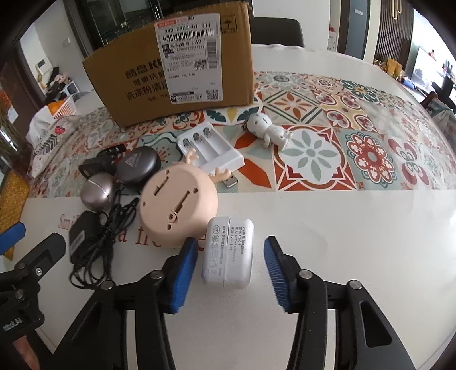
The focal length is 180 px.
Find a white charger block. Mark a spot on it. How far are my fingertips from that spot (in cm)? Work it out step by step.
Where the fingertips would meet: pixel (232, 244), depth ≈ 12.9 cm
White charger block: pixel (228, 251), depth ≈ 9.8 cm
Ahead = object depth - fingertip depth = 9.8 - 12.9 = -3.1 cm
Right of the fingertips ≈ -0.2 cm
Down from the fingertips ≈ -0.5 cm
Straight-line distance = √(ahead² + right² + down²) = √((-3.1)² + (-0.2)² + (-0.5)²) = 3.1 cm
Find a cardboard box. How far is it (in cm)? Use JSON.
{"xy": [125, 72], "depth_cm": 16.5}
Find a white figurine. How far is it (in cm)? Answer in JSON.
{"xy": [258, 123], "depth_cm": 17.4}
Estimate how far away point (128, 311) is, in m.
0.121
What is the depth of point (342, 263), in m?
0.122
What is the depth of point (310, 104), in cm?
22.6
